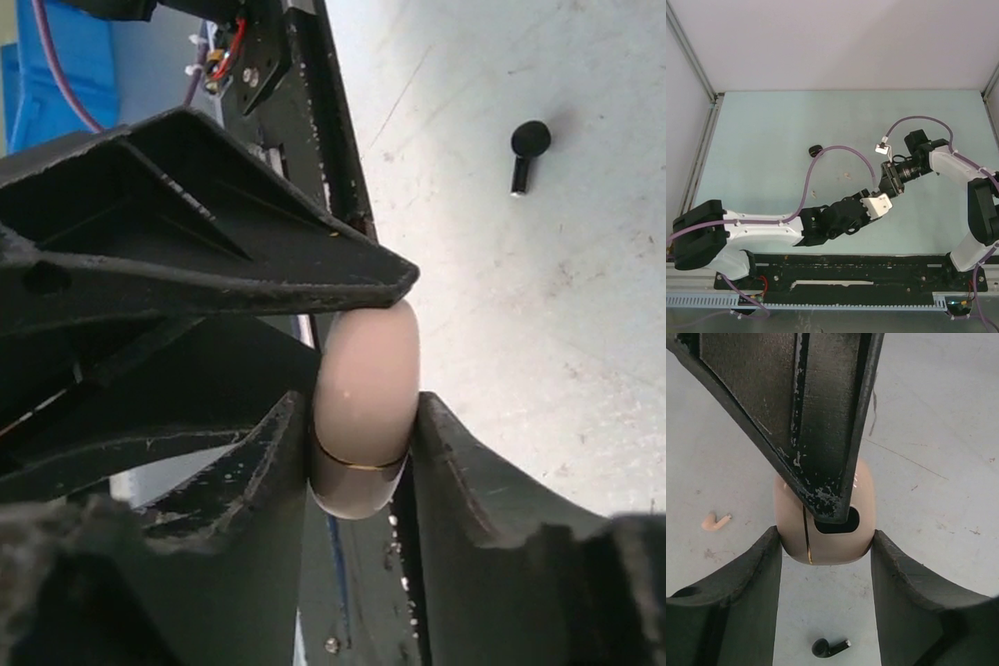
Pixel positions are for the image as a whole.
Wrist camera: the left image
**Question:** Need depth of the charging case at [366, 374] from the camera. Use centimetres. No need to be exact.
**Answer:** 12

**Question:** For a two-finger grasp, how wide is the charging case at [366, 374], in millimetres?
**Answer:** 21

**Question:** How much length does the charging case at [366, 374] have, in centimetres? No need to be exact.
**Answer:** 5

